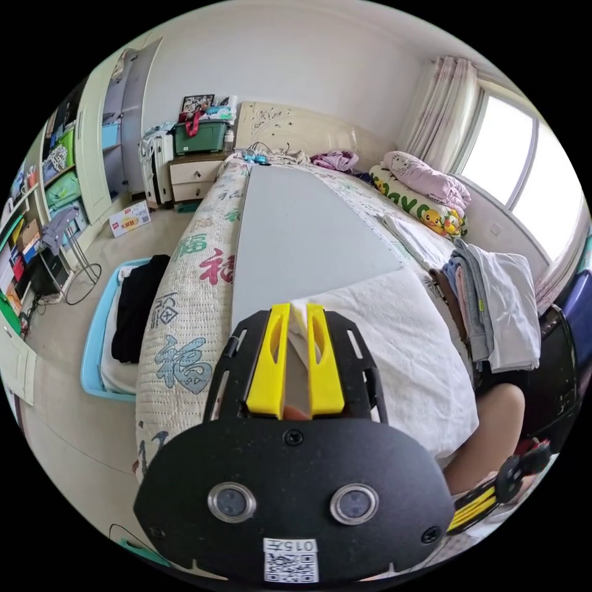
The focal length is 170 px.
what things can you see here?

bed, grey board, clothes, blue tub, nightstand, suitcase, curtains, gripper

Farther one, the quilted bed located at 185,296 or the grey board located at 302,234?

That would be the grey board.

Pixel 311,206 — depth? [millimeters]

The depth is 632 millimetres.

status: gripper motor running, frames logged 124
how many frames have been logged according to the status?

the status says 124 frames have been logged.

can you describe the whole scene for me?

a bed with a patterned quilt fills the middle of a bright bedroom, with a flat grey board and a white cloth lying on it. open shelves and a blue tub of clothes are on the left, while a window with curtains and a pile of clothes are on the right. a black gripper with yellow fingers is up close at the bottom, and someone's bare leg shows beside it.

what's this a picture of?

it's a fisheye view of a bedroom, with a black and yellow gripper held over a bed that has a grey board and white cloth on it.

